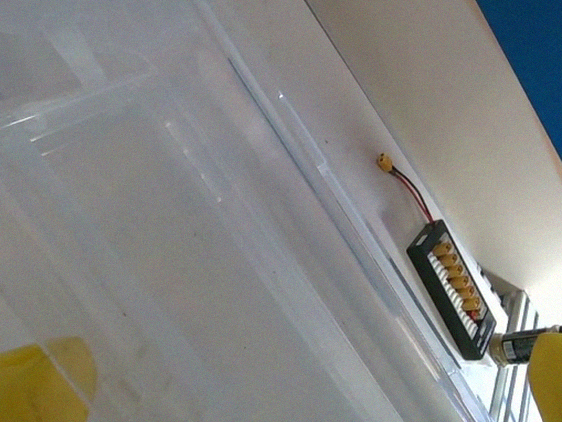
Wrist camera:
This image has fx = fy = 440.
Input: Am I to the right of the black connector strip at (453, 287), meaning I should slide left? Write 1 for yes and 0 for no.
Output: 0
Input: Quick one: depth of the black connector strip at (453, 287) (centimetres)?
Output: 46.7 centimetres
